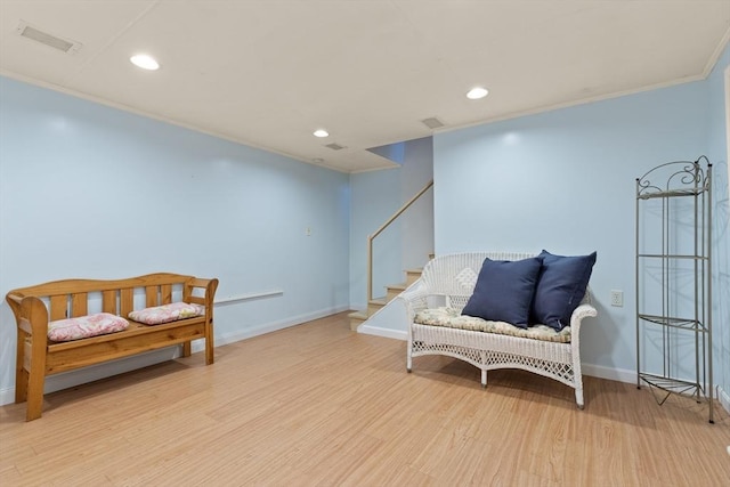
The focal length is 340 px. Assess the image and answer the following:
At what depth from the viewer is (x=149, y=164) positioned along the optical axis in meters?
3.02

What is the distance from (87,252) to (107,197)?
0.47 meters

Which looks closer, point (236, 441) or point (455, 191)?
point (236, 441)

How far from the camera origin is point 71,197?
8.37 feet

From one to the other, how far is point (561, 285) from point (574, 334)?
1.20ft

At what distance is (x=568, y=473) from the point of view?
60.3 inches

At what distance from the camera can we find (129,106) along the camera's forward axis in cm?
284

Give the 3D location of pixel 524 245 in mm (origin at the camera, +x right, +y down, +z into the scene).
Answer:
(1422, 20, 2998)

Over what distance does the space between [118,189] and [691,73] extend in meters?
4.44

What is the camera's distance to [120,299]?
9.11 feet

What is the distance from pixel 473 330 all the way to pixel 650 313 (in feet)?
4.37

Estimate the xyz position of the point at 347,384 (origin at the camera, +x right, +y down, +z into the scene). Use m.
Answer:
(-0.13, 1.07, 2.53)

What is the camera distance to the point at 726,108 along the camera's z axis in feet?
6.49

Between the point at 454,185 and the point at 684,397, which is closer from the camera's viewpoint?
the point at 684,397

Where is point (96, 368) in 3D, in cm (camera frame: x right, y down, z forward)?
(-213, 99, 266)

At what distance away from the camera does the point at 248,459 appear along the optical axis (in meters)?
1.65

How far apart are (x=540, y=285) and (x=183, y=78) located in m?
2.98

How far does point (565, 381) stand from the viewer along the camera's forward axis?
220cm

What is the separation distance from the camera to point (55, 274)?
8.07 feet

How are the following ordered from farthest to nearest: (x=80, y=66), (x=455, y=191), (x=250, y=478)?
(x=455, y=191), (x=80, y=66), (x=250, y=478)

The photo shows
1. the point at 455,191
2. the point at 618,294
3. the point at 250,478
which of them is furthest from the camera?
the point at 455,191

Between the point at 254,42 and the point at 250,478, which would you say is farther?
the point at 254,42

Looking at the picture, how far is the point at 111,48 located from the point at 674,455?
379 cm
